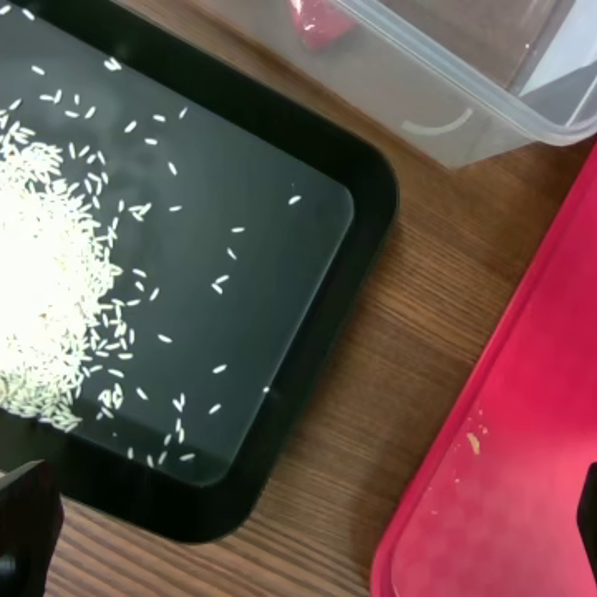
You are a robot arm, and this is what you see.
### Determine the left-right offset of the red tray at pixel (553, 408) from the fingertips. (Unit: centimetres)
With respect to the gripper tips, the lateral displacement of the red tray at pixel (553, 408) is 12 cm to the right.

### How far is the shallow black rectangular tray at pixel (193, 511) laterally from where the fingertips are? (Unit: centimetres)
The off-center distance of the shallow black rectangular tray at pixel (193, 511) from the gripper centerline is 6 cm to the left.

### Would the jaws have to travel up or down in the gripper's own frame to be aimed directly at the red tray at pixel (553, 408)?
For pointing at the red tray at pixel (553, 408), the required vertical shift in the gripper's own frame is down.

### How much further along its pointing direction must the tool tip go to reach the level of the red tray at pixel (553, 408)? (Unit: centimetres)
Along where the gripper points, the separation between its tips and the red tray at pixel (553, 408) is 17 cm.

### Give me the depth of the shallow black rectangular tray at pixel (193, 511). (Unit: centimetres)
From where the picture was taken, the shallow black rectangular tray at pixel (193, 511) is about 24 cm away.

